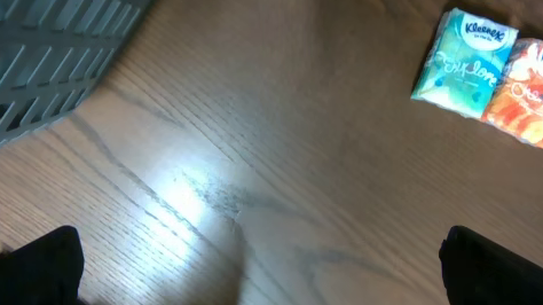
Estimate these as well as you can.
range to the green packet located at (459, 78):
28.4 cm
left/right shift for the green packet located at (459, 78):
right by 15.5 cm
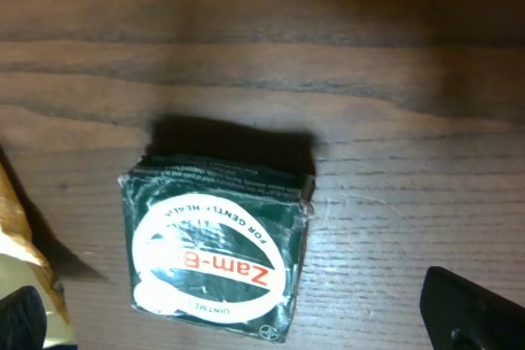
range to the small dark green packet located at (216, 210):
11.8 cm
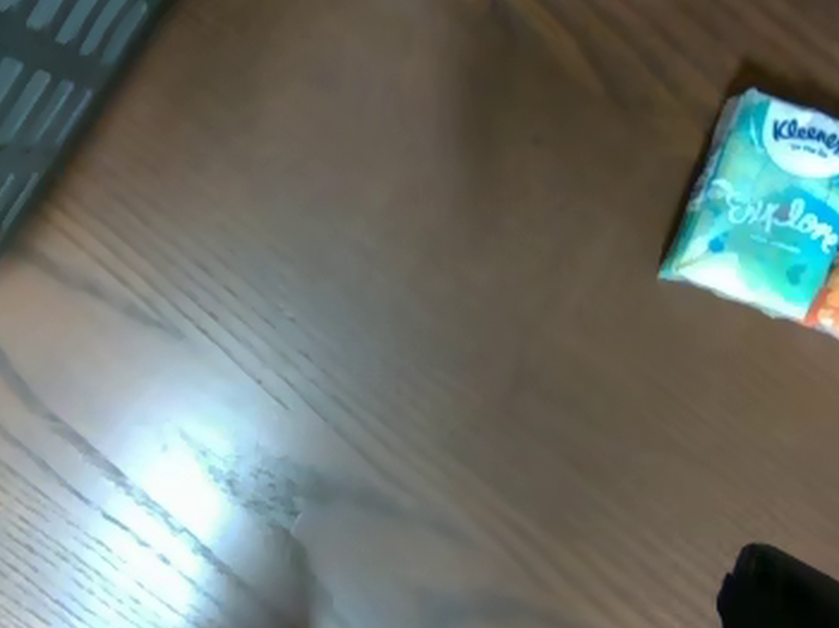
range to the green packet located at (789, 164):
28.1 cm
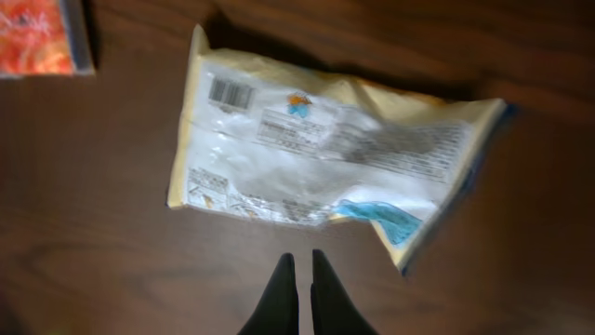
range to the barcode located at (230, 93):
19.5 cm
